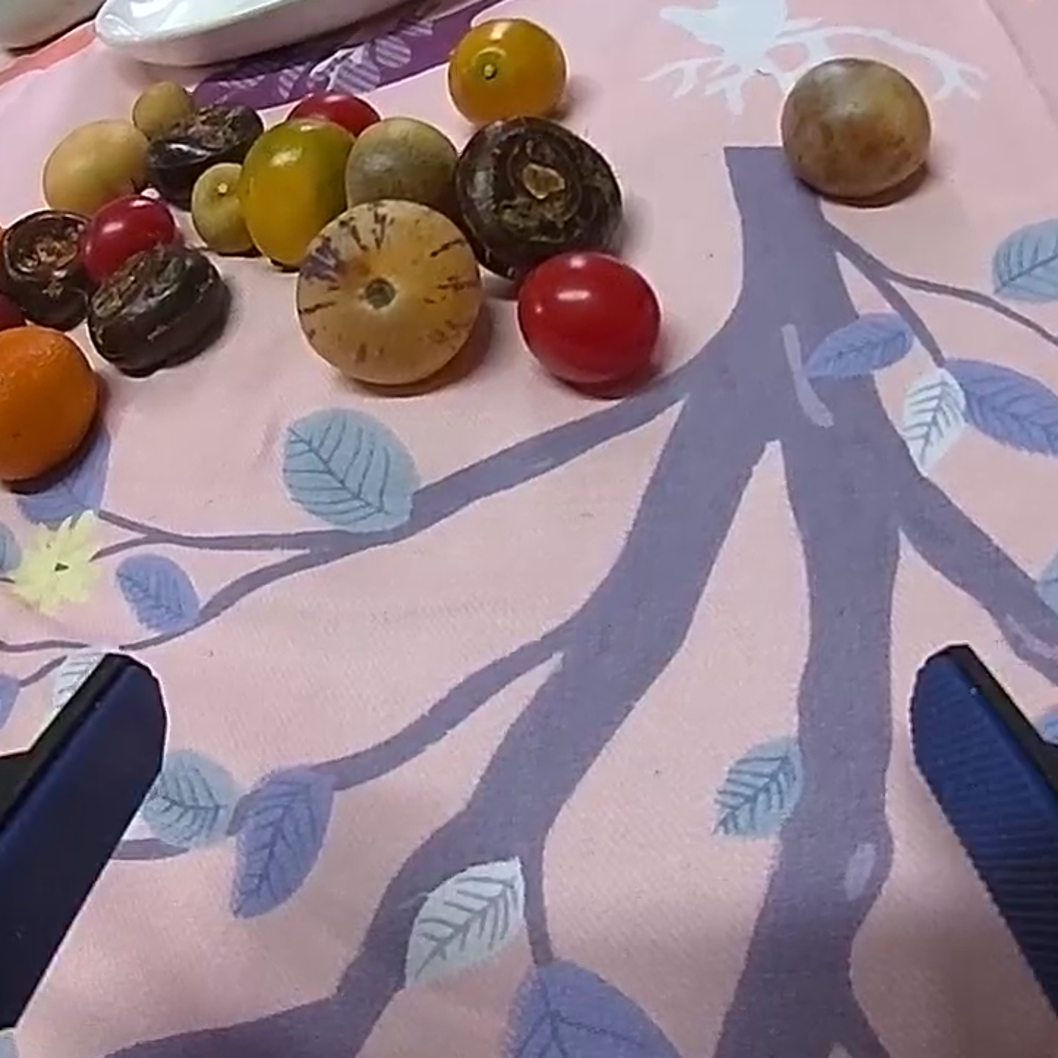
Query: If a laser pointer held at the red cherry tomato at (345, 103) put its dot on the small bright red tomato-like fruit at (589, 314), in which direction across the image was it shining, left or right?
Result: right
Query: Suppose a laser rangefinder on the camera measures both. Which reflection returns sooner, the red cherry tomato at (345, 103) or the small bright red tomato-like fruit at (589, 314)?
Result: the small bright red tomato-like fruit
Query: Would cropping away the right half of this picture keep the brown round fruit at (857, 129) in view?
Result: no
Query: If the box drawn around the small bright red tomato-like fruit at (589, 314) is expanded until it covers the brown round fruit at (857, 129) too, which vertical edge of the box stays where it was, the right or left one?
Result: left
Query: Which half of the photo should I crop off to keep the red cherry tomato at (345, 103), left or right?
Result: right
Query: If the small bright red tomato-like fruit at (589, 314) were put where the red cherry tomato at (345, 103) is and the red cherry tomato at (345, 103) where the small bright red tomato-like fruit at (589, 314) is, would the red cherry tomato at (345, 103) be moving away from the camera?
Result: no
